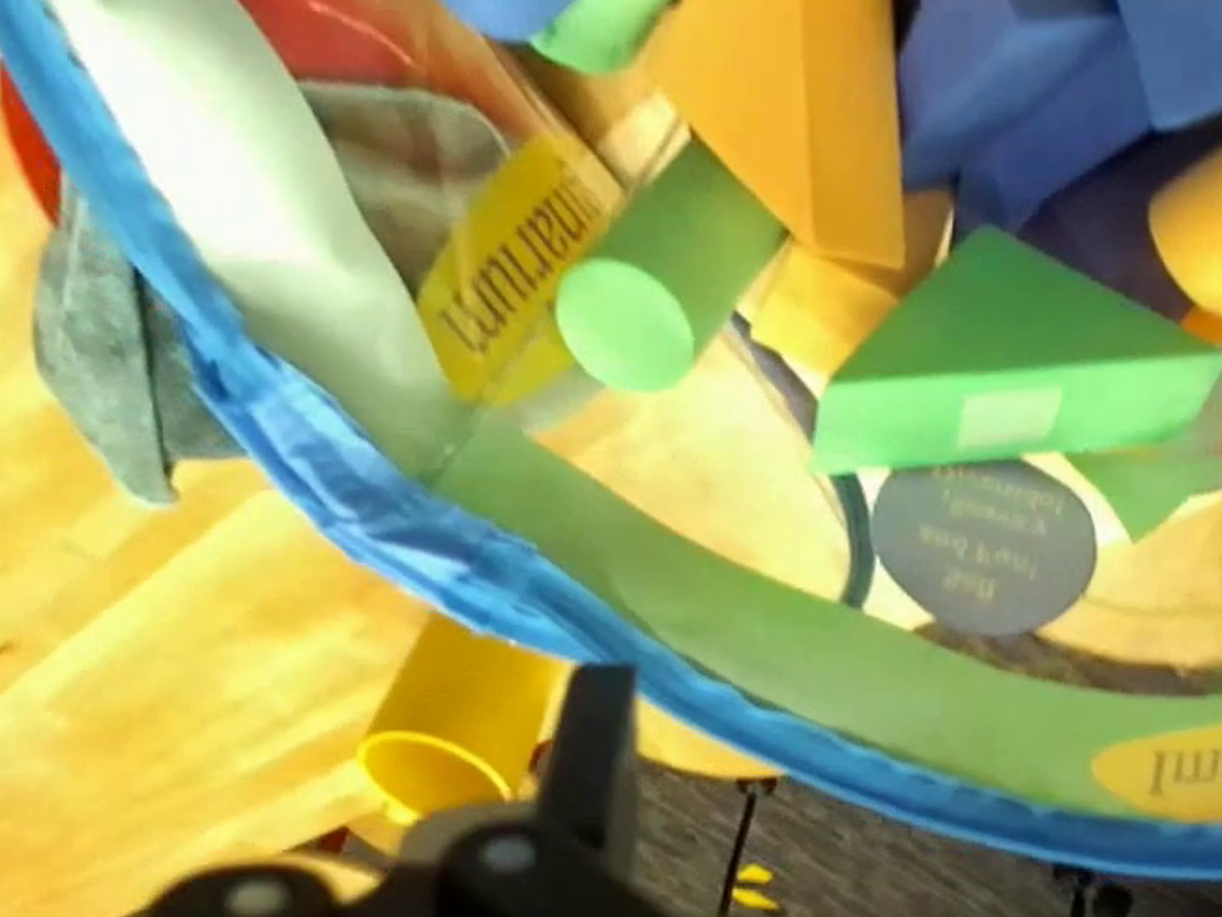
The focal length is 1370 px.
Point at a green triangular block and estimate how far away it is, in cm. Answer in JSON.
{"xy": [1015, 362], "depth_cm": 35.4}
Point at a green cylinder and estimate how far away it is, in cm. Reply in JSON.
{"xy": [670, 276], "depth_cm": 34.8}
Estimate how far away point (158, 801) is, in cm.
112.1
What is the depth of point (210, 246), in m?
0.296
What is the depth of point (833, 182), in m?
0.331
